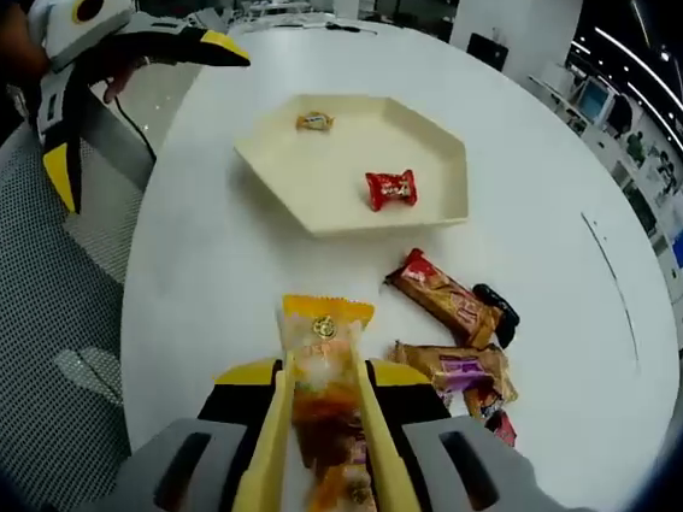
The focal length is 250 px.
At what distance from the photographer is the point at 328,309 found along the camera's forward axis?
0.470 feet

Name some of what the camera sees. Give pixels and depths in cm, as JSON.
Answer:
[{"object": "orange snack packet", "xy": [325, 407], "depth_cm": 11.5}, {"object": "red candy", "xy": [390, 188], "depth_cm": 19.3}, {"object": "cream hexagonal tray", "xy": [306, 178], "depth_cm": 21.1}, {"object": "white desk", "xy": [222, 281], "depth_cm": 16.0}]

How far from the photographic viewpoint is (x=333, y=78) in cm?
36.2

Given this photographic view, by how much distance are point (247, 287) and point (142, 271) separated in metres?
0.092

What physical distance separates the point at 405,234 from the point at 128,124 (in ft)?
1.060

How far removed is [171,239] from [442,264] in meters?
0.216

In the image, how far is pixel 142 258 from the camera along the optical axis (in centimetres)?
15.9

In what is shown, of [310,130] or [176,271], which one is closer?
[176,271]

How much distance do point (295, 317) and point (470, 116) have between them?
0.431 m

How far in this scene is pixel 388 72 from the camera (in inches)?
16.39

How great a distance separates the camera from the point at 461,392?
0.450 feet

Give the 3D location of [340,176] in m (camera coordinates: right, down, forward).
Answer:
(-0.001, -0.070, 0.217)

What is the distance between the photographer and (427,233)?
201 millimetres

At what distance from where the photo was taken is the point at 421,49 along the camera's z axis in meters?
0.660

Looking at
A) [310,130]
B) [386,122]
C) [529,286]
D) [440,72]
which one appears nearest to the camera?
[529,286]

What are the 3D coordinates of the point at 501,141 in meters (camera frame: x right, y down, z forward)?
(0.264, -0.182, 0.324)

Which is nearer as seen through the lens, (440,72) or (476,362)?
(476,362)

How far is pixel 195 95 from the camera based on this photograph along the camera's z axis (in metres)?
0.311
